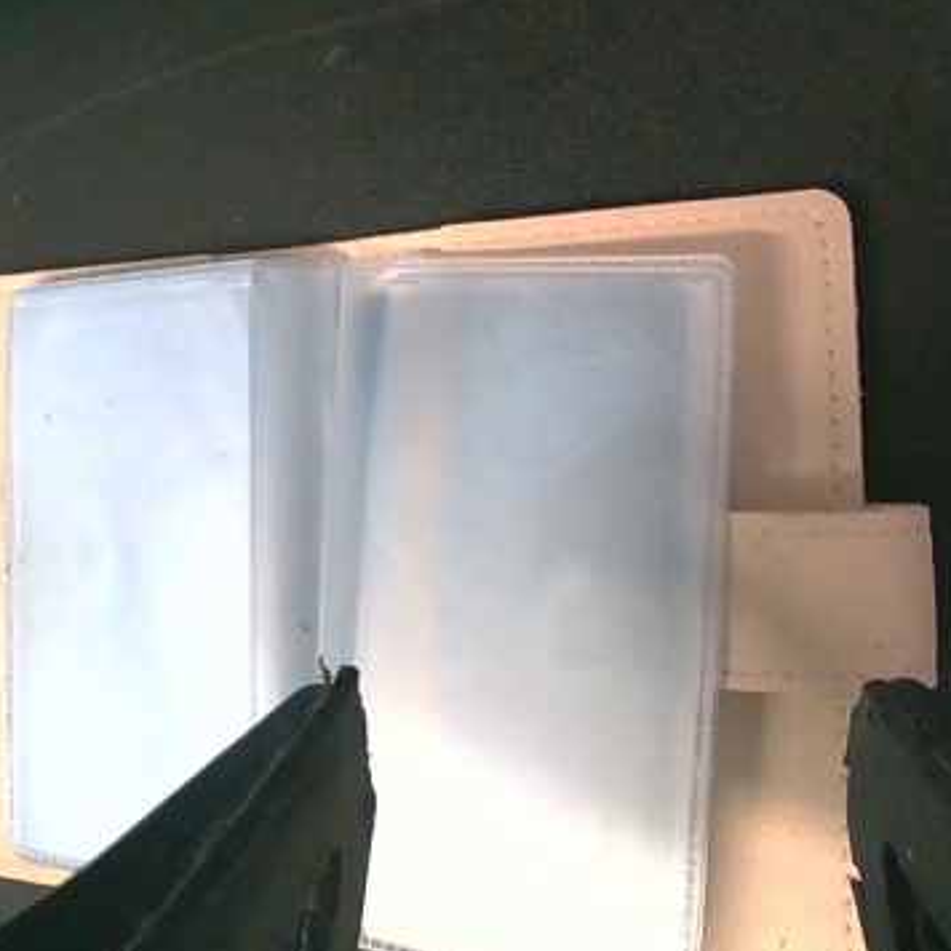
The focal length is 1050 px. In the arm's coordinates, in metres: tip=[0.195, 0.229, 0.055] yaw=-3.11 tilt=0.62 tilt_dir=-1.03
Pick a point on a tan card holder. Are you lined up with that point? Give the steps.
Tan card holder: at (792, 319)
Going straight down, the gripper lands at: (703, 666)
Error right in the image ≈ 0.010 m
Error up in the image ≈ 0.044 m
Image right, in the arm's axes = (cos(yaw), sin(yaw)) = (cos(-3.11), sin(-3.11)) = (-1.000, -0.032)
Image up, in the arm's axes = (-sin(yaw), cos(yaw)) = (0.032, -1.000)
Move = error right * image right + error up * image up = 0.010 * (-1.000, -0.032) + 0.044 * (0.032, -1.000) = (-0.009, -0.044) m
Goal = tip + move = (0.195, 0.229) + (-0.009, -0.044) = (0.186, 0.185) m
Distance to move = sqrt((-0.009)^2 + (-0.044)^2) = 0.045 m
Lined up (within 0.02 m)? 0.045 >= 0.02, so no
